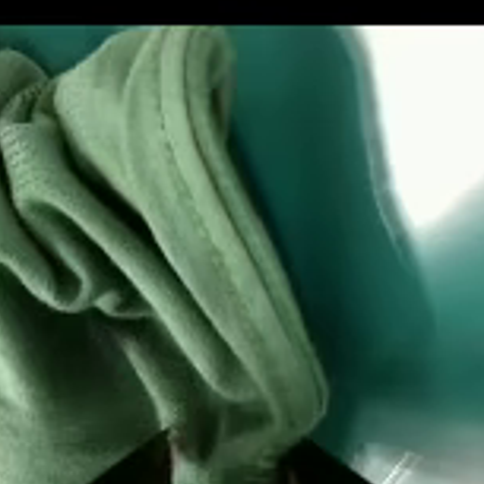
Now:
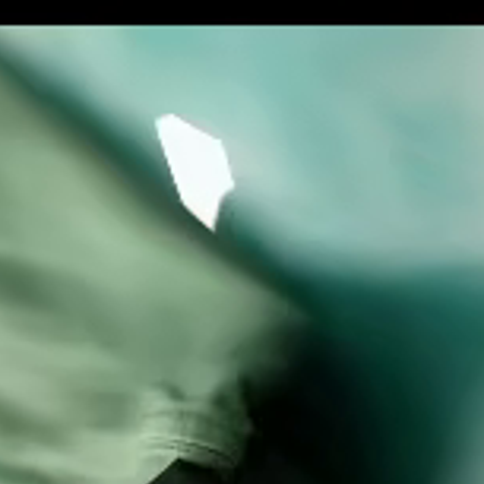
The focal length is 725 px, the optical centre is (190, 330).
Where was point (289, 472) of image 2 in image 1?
on the gripper
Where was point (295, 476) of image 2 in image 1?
on the gripper
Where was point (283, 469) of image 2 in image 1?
on the gripper
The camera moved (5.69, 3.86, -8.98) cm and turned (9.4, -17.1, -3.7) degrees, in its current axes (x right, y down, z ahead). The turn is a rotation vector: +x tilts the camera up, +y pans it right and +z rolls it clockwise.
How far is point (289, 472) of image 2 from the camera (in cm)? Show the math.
In image 1: it moves with the camera, so can't triangulate
Depth by eye ≈ 13.7 cm
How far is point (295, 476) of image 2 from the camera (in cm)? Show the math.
In image 1: it moves with the camera, so can't triangulate
Depth by eye ≈ 13.6 cm
